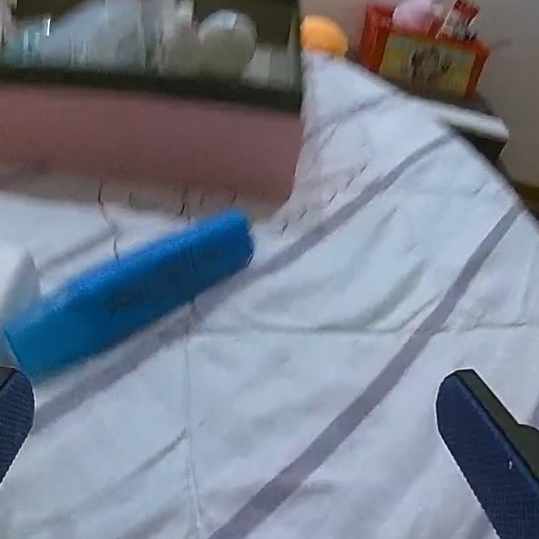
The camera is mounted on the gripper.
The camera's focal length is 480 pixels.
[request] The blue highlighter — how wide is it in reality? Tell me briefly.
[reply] The blue highlighter is roughly 25 millimetres across.
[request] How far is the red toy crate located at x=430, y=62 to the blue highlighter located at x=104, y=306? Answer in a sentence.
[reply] The straight-line distance between the red toy crate located at x=430, y=62 and the blue highlighter located at x=104, y=306 is 1206 millimetres.
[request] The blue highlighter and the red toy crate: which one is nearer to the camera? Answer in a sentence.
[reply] Between the blue highlighter and the red toy crate, the one closer to the camera is the blue highlighter.
